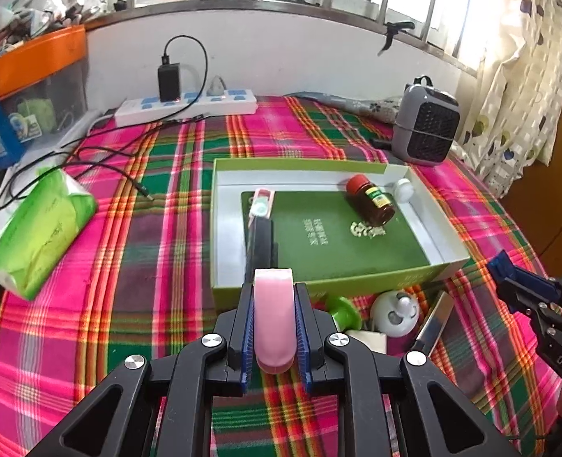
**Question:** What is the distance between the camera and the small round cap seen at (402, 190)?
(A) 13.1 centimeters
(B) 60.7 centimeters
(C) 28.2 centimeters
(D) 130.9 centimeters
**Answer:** (C)

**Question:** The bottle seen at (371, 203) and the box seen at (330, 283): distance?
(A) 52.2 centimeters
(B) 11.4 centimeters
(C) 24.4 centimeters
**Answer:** (B)

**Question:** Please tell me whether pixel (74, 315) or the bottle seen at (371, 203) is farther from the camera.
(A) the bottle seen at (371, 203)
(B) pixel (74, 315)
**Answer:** (A)

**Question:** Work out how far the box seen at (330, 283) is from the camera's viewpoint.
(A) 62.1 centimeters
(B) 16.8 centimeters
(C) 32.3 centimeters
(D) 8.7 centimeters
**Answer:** (B)

